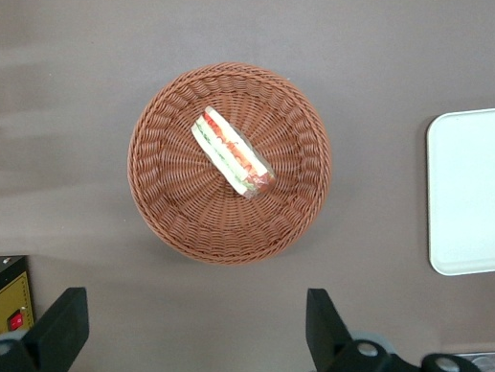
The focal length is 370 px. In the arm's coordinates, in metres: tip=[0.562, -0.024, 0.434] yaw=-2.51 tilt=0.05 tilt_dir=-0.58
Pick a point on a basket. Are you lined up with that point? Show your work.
Basket: pixel (185, 200)
Spot straight below the gripper: (222, 175)
Error right in the picture ≈ -0.060 m
Error up in the picture ≈ -0.040 m
Picture right, in the arm's axes = (cos(yaw), sin(yaw)) = (cos(-2.51), sin(-2.51)) = (-0.807, -0.590)
Picture up, in the arm's axes = (-sin(yaw), cos(yaw)) = (0.590, -0.807)
Move = error right × picture right + error up × picture up = -0.060 × (-0.807, -0.590) + (-0.040) × (0.590, -0.807) = (0.025, 0.068) m
New position = tip + move = (0.562, -0.024) + (0.025, 0.068) = (0.587, 0.044) m
Distance to move = √(0.025² + 0.068²) = 0.072 m
Lined up (within 0.02 m)? 0.072 ≥ 0.02, so no
